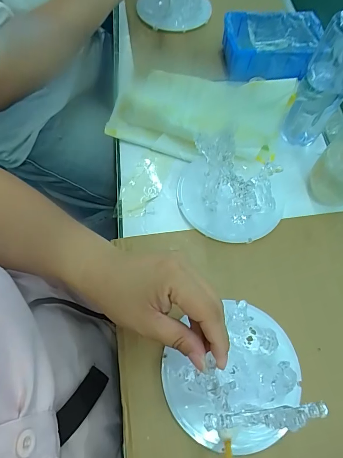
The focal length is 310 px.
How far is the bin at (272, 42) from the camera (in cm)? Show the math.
Opposite edges: (222, 40), (319, 40)
True size ≈ 14.7 cm
Size in pixels = 319 - 222 = 97 px
Depth = focal length * true size / size in pixels = 310 * 14.7 / 97 = 47.0 cm
